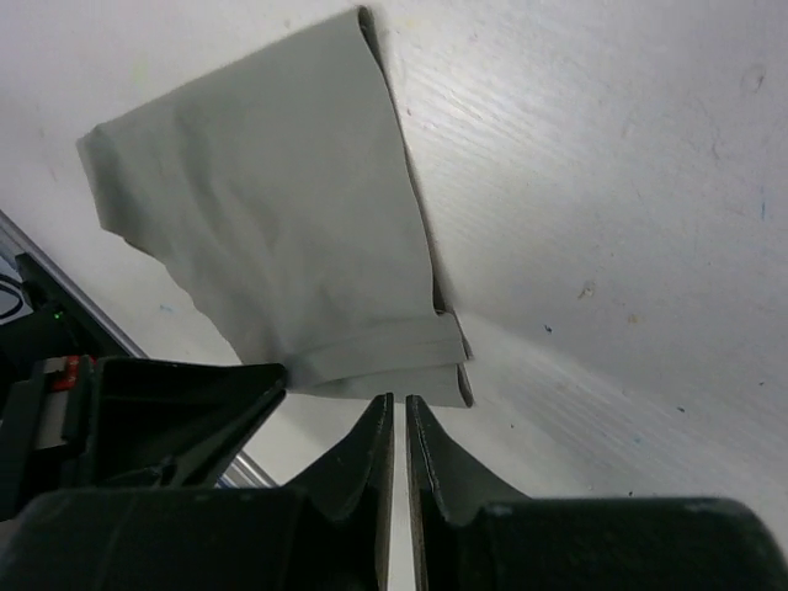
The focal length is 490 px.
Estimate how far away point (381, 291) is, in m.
0.202
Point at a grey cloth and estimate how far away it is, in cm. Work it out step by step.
Position in the image: (261, 179)
Edges: (217, 71), (318, 393)
Span in the image = √((318 − 217)² + (393 − 71)²) = 337 px
Actual span ≈ 16.2 cm
Depth = focal length × actual span ÷ span in the image = 490 × 16.2 ÷ 337 = 23.6 cm
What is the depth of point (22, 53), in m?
0.313
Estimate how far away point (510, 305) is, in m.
0.167
